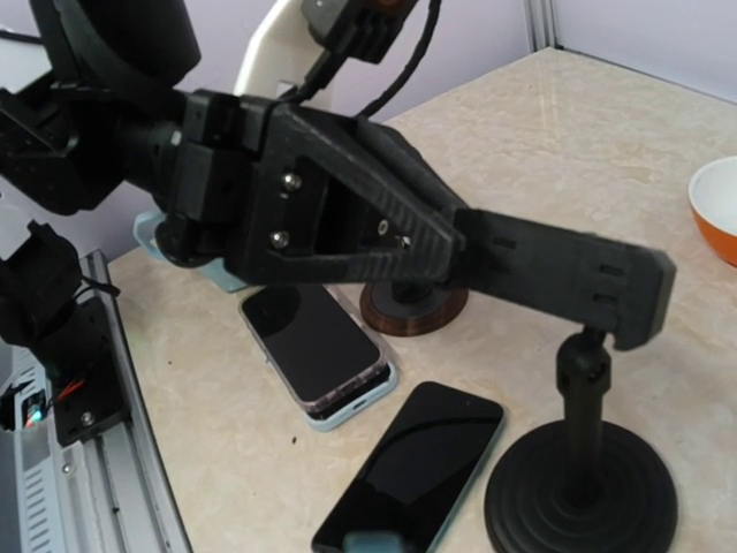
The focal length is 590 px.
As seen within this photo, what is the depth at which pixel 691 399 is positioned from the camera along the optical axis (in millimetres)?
354

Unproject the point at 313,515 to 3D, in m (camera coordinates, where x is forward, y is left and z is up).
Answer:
(0.365, 0.032, -0.155)

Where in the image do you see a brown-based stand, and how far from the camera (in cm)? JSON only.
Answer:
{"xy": [415, 305], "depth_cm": 47.4}

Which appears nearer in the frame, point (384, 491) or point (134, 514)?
point (384, 491)

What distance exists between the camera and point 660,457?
12.50 inches

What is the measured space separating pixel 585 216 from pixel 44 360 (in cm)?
51.3

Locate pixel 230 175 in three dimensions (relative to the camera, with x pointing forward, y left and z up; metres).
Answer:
(0.201, 0.046, 0.035)

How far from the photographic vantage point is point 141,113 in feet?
0.88

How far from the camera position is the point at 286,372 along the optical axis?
43.7cm

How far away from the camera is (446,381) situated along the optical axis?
42.3 cm

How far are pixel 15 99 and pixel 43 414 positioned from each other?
34.2cm

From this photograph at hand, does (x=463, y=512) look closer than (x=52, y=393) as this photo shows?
Yes

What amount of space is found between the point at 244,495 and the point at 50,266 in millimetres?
250

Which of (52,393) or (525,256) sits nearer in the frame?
(525,256)

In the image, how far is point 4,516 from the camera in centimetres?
41.8

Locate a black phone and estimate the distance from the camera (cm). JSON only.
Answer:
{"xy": [415, 466], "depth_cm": 36.6}

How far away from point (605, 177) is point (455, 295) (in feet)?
0.72

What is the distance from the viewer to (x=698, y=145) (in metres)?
0.56

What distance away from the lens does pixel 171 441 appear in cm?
44.3
